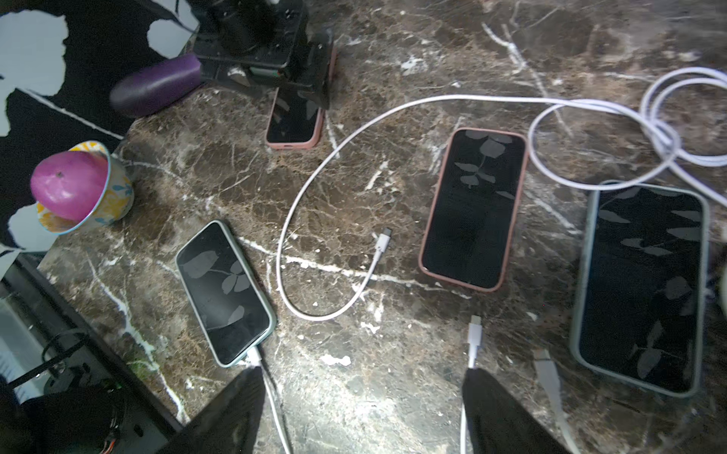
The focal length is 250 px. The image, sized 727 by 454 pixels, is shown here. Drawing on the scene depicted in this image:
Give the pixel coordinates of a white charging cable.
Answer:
(258, 360)

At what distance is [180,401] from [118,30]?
0.512 meters

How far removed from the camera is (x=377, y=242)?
26.7 cm

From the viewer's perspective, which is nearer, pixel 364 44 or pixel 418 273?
pixel 418 273

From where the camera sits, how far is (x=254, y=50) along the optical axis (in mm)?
210

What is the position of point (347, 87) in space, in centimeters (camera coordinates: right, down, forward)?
(-1.5, -17.5, 33.0)

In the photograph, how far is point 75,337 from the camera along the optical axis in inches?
12.44

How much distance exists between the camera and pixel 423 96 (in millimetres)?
300

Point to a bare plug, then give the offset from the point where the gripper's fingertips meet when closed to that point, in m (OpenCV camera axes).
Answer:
[474, 335], offset (0.099, 0.032, 0.125)

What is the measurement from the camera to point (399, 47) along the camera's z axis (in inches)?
12.89

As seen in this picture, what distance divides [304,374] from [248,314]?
0.083 m

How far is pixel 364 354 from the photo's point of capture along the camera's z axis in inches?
9.60

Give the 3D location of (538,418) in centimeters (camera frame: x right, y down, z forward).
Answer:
(14.2, 13.7, 20.1)

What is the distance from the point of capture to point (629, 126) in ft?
0.789

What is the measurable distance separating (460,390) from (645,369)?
0.132 metres

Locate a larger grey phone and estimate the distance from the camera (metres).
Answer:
(640, 286), 0.201 metres

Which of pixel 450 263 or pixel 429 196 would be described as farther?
pixel 429 196

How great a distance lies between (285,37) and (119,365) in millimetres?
387

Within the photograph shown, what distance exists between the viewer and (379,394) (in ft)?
0.762

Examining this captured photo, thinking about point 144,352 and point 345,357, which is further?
point 144,352
